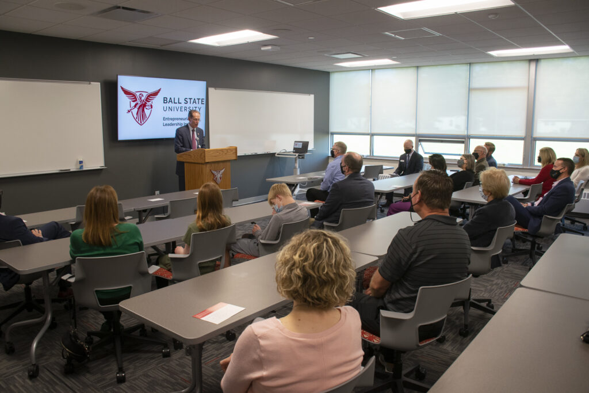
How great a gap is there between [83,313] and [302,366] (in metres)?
3.30

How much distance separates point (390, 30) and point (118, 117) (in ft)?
14.4

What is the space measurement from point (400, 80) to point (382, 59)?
157 cm

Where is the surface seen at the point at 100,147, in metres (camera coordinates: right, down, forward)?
(-3.08, -0.78, 6.92)

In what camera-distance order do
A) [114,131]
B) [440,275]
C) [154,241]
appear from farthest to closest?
[114,131] > [154,241] > [440,275]

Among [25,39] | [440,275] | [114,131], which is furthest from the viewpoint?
[114,131]

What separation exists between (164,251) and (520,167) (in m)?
7.55

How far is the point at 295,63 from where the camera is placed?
31.9 feet

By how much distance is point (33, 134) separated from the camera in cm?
612

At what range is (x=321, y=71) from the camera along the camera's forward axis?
37.1 feet

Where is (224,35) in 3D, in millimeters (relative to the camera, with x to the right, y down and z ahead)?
(-1057, -2435, 6590)

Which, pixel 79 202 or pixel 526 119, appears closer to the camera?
pixel 79 202

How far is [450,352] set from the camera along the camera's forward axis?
3256 millimetres

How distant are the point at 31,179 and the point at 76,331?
3.80 m

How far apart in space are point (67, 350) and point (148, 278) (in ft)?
2.20

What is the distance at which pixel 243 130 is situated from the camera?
930cm

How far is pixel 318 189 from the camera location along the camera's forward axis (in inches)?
276

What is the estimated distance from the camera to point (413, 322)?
2.29m

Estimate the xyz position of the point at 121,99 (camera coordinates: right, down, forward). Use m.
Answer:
(-2.79, -1.56, 7.02)

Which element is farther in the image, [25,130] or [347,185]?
[25,130]

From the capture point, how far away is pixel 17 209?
20.1ft

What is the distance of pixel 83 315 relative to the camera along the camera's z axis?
3914mm

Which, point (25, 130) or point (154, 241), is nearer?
point (154, 241)
